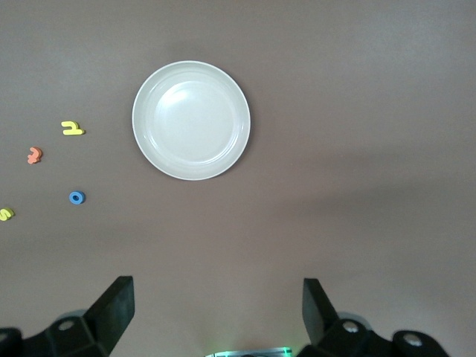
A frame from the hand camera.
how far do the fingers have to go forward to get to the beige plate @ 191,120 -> about 35.5 centimetres
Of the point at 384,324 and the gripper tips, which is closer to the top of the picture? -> the gripper tips
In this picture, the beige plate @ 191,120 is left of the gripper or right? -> left
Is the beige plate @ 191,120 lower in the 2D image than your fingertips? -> no
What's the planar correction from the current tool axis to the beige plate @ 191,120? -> left: 7.0 centimetres, then up: 12.3 centimetres
